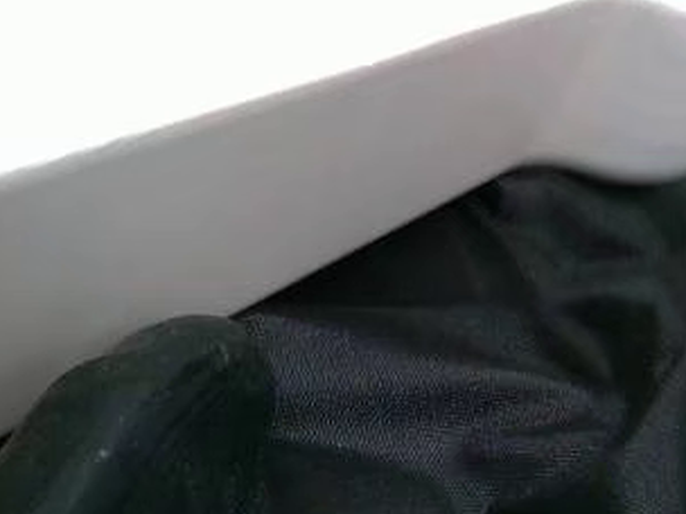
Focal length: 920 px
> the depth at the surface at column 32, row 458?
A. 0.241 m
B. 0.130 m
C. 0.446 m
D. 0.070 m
D
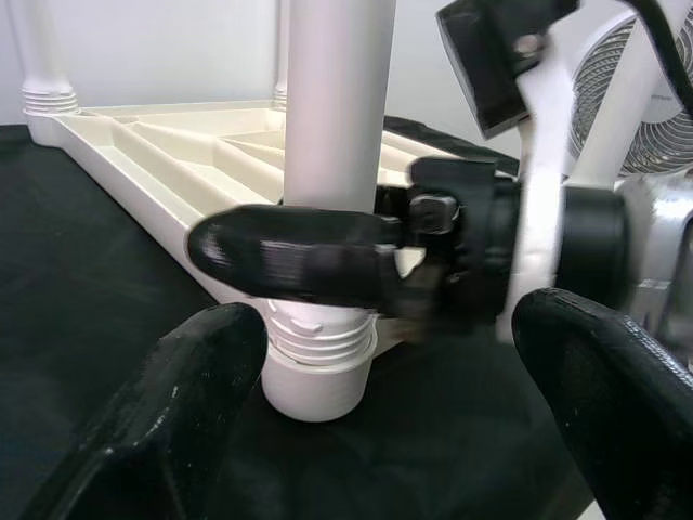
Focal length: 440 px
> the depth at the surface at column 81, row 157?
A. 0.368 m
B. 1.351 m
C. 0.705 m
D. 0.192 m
A
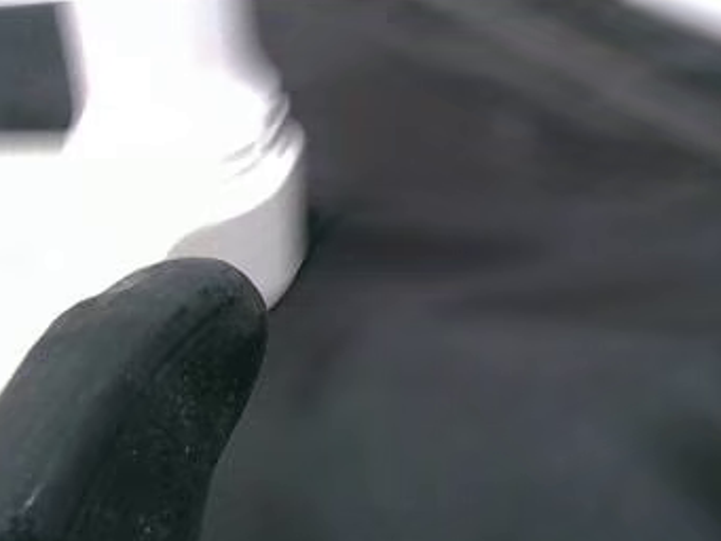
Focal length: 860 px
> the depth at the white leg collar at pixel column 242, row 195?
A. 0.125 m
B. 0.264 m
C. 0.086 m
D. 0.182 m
B
